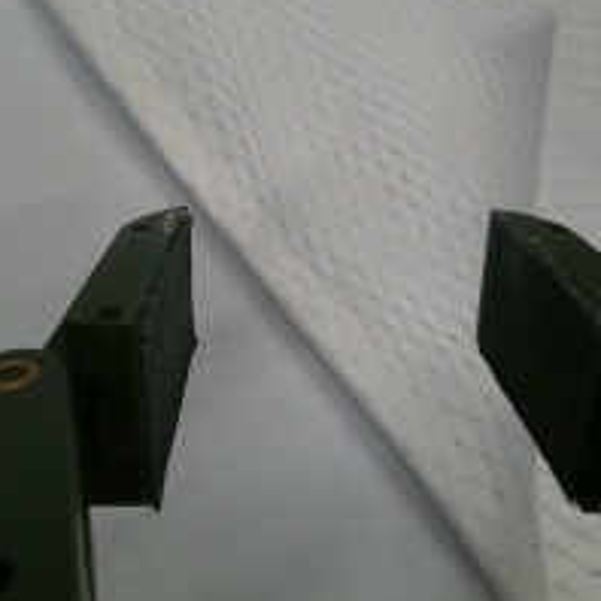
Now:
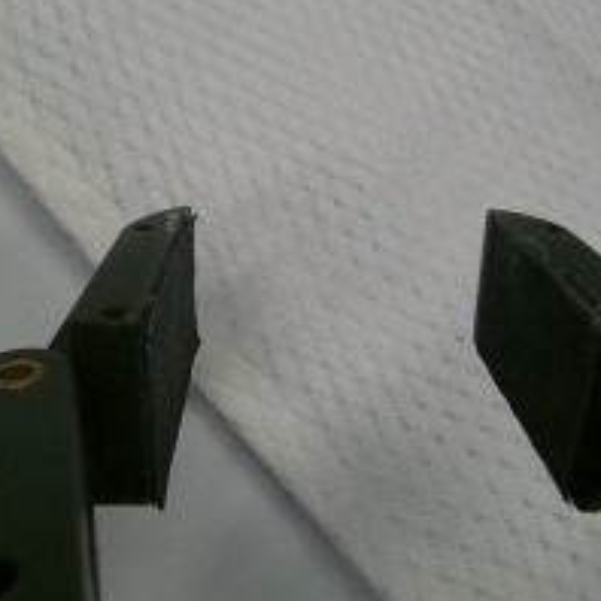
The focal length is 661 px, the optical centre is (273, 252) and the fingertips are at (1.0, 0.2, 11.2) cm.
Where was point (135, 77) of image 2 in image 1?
[206, 20]
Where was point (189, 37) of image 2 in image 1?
out of view
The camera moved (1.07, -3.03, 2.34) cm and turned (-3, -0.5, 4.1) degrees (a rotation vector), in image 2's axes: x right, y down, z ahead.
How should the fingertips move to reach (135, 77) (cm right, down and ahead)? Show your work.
Same point in image 1: (206, 20)
Lens distortion: small
Corrected for the turn = (206, 20) rotated by (3, 0.5, -4.1) degrees = (193, -14)
Shift in y = -14 − 77 = -91 px
Pixels from centre = -14 − 252 = -266 px
Depth = (focal length × move down − pixels from centre × move ahead) ÷ shift = (661 × (-3.03) − (-266) × 2.34) ÷ (-91) = (-2002.83 − (-622.44)) ÷ (-91) = -1380.39 ÷ (-91) = 15.2 cm
Right of the camera = (x − centre x) × depth ÷ focal length = (135 − 273) × 15.2 ÷ 661 = -3.2 cm
Down from the camera = (y − centre y) × depth ÷ focal length = (77 − 252) × 15.2 ÷ 661 = -4.0 cm
Offset = (right, down, depth) − fingertips = (-3.2, -4.0, 15.2) − (1.0, 0.2, 11.2) = (-4.2, -4.2, 4.0) cm
If I closed now, would that point be between the fingertips? no
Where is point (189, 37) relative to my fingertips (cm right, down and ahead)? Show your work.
Same point in image 1: out of view, so can't triangulate
Depth ≈ 16.1 cm
Right of the camera = (x − centre x) × depth ÷ focal length = (189 − 273) × 16.1 ÷ 661 = -2.0 cm
Down from the camera = (y − centre y) × depth ÷ focal length = (37 − 252) × 16.1 ÷ 661 = -5.2 cm
Offset = (right, down, depth) − fingertips = (-2.0, -5.2, 16.1) − (1.0, 0.2, 11.2) = (-3.0, -5.4, 4.9) cm
If I closed now, would that point be between the fingertips? no
